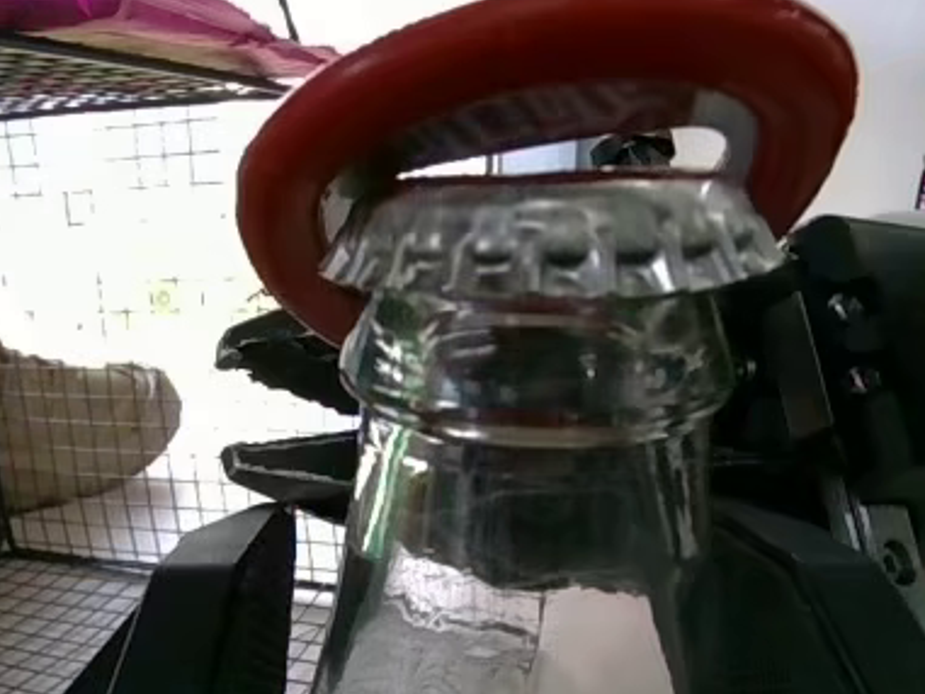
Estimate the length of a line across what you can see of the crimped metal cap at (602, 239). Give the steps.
True size ≈ 3.2 cm
Edges: (338, 239), (773, 239)
Apparent size = 773 - 338 = 435 px
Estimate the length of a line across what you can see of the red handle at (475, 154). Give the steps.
True size ≈ 4.3 cm
Edges: (239, 213), (854, 61)
Apparent size = √((854 - 239)² + (213 - 61)²) = 634 px
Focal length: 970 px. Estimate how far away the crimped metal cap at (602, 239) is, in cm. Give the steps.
Distance from the camera = focal length · true size / apparent size = 970 · 3.2 / 435 = 7.1 cm
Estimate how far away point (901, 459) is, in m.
0.128
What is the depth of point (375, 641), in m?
0.081
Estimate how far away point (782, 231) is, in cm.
7.6
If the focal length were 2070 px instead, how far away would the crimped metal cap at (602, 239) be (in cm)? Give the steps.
Distance from the camera = focal length · true size / apparent size = 2070 · 3.2 / 435 = 15.2 cm
